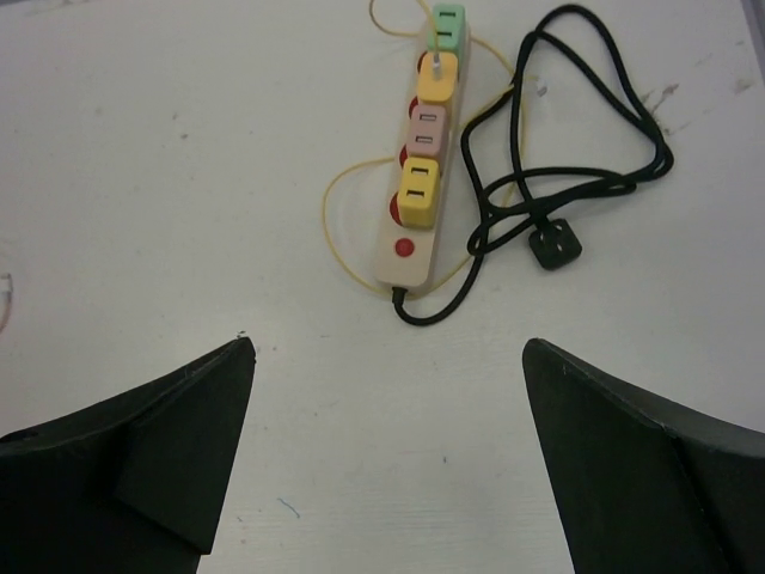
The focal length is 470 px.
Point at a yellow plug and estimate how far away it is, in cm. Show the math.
Location: (421, 178)
Opposite edges: (414, 226), (422, 159)
Size in the image = sqrt((422 - 414)^2 + (226 - 159)^2) = 67 px
Physical size: about 5.0 cm
Distance from the camera = focal length * physical size / size in the image = 470 * 5.0 / 67 = 35.1 cm
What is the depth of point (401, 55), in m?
0.451
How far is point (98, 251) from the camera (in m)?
0.458
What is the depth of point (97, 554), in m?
0.074
